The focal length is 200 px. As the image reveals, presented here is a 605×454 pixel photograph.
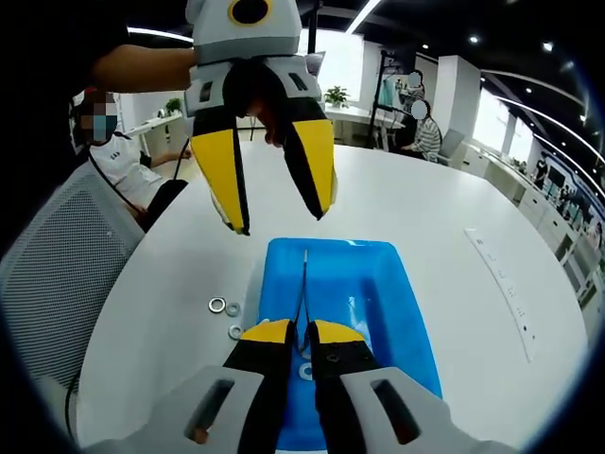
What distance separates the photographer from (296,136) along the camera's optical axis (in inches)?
3.59

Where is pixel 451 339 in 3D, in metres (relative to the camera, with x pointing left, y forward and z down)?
(-0.161, 0.150, 0.118)

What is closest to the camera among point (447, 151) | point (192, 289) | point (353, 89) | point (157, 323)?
point (157, 323)

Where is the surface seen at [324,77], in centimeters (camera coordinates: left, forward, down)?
(-41.1, 308.0, -305.0)

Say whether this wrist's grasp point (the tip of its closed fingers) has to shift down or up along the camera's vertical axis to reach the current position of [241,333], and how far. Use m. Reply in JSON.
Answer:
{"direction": "down", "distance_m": 0.031}

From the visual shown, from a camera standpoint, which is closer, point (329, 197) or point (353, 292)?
point (329, 197)

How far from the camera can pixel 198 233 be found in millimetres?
258

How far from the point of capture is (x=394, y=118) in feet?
5.503

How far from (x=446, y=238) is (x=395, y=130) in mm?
2127

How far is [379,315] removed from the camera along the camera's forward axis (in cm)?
17.4

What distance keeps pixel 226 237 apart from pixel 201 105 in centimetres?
20.0

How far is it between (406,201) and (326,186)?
343 millimetres

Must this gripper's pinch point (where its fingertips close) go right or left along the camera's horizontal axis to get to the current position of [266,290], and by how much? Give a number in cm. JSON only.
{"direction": "left", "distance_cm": 3.4}

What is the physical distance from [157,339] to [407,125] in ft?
8.125

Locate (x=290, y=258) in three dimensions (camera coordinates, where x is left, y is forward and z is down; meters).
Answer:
(0.013, 0.190, 0.026)

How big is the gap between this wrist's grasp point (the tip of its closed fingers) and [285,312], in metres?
0.060

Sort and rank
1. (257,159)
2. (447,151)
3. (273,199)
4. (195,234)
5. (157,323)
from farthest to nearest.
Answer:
(447,151), (257,159), (273,199), (195,234), (157,323)

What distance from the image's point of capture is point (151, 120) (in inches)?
89.84

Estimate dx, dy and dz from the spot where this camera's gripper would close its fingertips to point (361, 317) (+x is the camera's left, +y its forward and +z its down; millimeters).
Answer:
(-52, 51, 22)

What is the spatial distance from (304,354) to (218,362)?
0.247 ft

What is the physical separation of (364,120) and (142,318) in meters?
2.190

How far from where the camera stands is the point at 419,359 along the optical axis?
4.17 inches

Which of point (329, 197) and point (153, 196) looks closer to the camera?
point (329, 197)

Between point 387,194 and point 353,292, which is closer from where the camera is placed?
point 353,292

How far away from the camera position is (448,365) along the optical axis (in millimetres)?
127

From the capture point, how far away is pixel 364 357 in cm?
6.7

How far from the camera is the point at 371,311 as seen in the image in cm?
18.1
